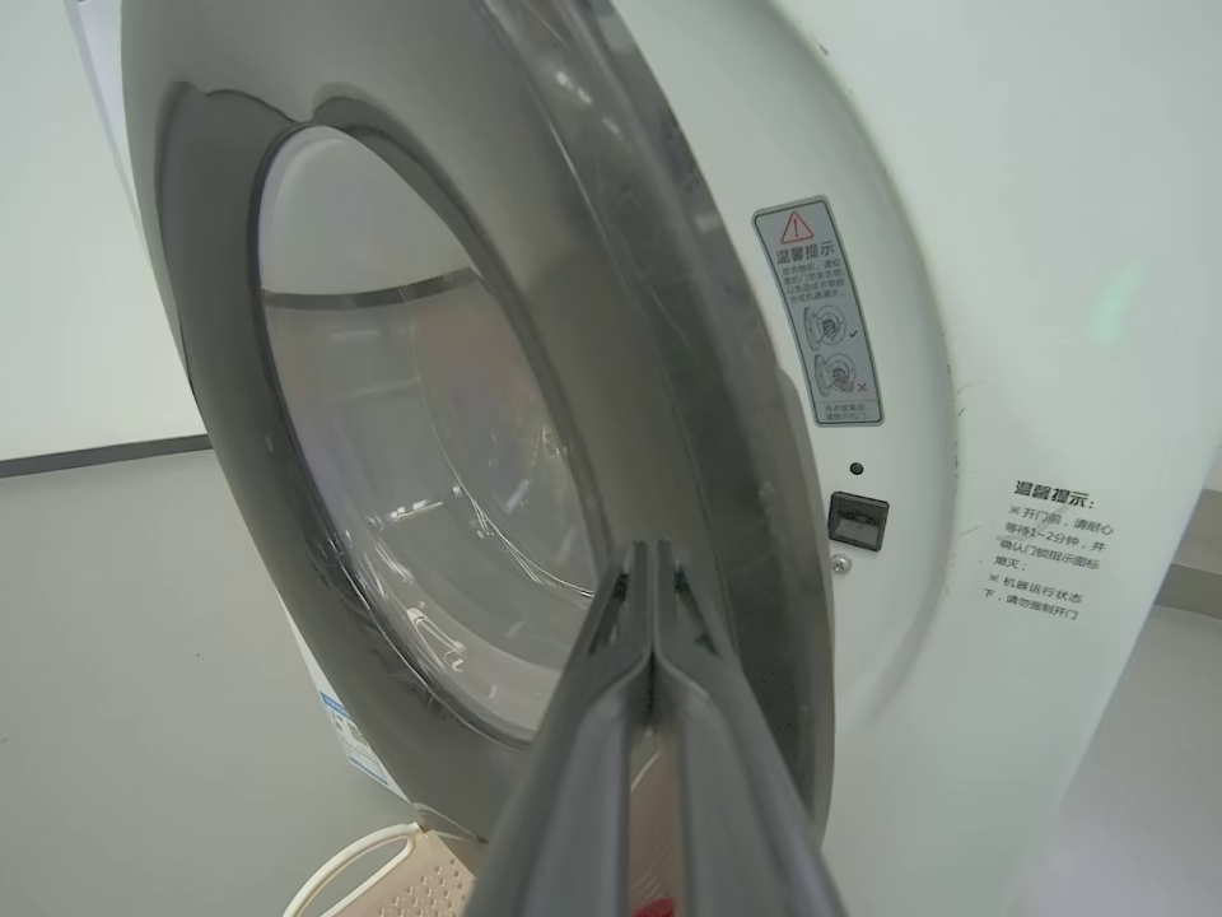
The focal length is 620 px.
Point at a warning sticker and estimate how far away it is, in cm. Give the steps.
Position in the image: (798, 233)
Edges: (788, 205), (856, 422)
Size in pixels = √((856 − 788)² + (422 − 205)²) = 227 px
True size ≈ 8.2 cm
Distance from the camera = focal length × true size / size in pixels = 620 × 8.2 / 227 = 22.4 cm
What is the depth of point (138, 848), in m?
0.607
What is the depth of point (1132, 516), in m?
0.177
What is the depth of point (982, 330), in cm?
18.6
